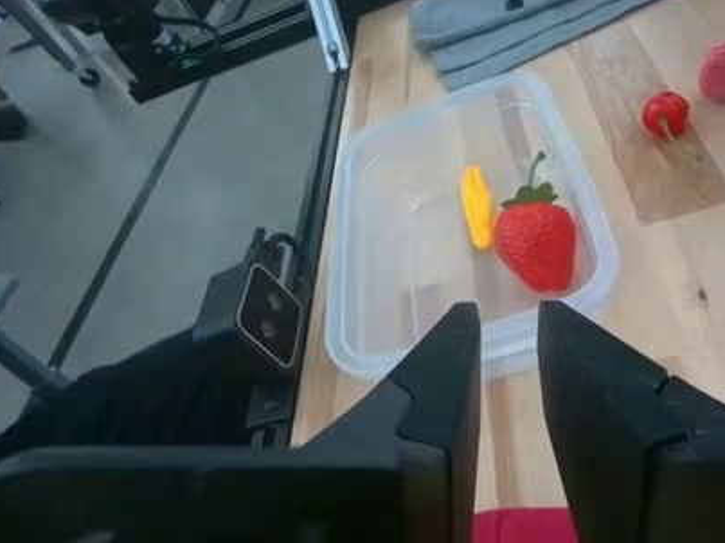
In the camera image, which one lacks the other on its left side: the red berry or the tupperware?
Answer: The tupperware.
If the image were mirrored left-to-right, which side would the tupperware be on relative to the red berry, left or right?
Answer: Right.
